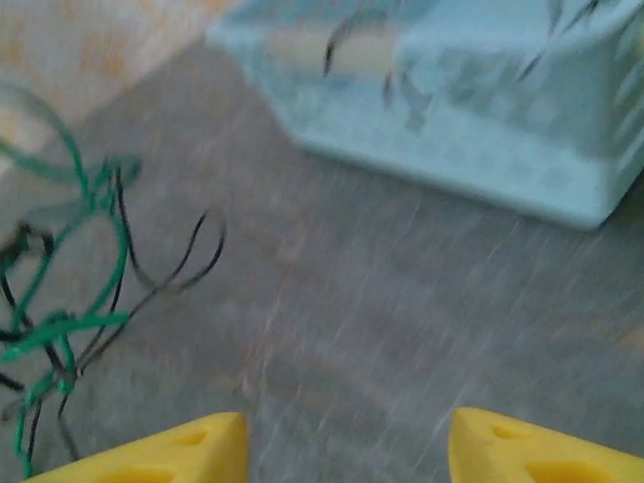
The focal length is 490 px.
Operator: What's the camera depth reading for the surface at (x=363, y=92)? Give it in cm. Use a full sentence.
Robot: From the viewpoint of this photo, the surface at (x=363, y=92) is 20.1 cm away.
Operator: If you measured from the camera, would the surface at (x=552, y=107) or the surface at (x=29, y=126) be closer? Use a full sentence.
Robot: Of the surface at (x=552, y=107) and the surface at (x=29, y=126), nearest the camera position is the surface at (x=552, y=107).
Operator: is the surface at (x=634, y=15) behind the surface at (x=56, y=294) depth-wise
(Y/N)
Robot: N.
